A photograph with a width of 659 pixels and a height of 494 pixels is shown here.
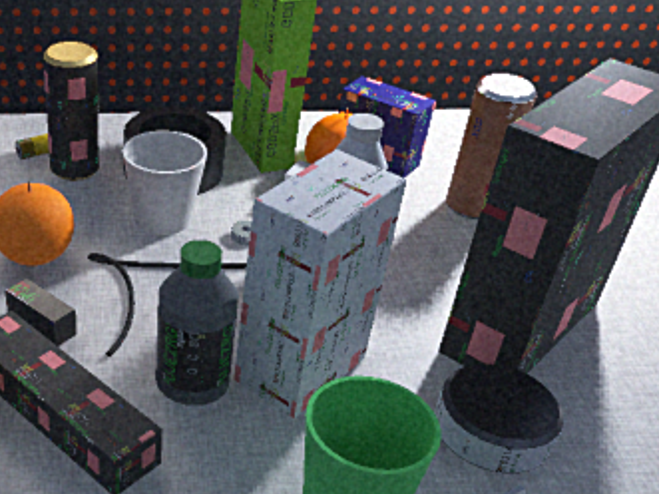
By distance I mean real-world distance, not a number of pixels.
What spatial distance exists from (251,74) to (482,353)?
394mm

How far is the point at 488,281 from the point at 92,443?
32.3cm

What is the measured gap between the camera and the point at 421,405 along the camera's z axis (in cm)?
55.4

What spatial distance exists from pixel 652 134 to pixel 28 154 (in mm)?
588

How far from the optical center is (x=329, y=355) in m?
0.682

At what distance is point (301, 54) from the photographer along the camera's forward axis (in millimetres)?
906

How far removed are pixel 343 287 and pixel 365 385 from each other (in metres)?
0.098

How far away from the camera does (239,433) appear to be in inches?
25.97

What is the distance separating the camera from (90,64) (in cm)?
84.6

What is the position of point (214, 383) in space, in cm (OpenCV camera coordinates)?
(-8.6, 10.4, 66.9)

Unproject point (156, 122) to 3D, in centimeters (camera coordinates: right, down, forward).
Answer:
(-18.5, -13.5, 95.0)

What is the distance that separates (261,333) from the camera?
660 mm

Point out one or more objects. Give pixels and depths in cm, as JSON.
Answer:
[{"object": "bottle", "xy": [196, 327], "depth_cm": 62.9}, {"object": "box", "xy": [399, 118], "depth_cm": 95.9}, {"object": "cup", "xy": [164, 190], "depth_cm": 81.2}]

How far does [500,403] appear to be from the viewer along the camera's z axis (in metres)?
0.680

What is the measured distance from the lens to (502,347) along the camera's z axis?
2.392 feet
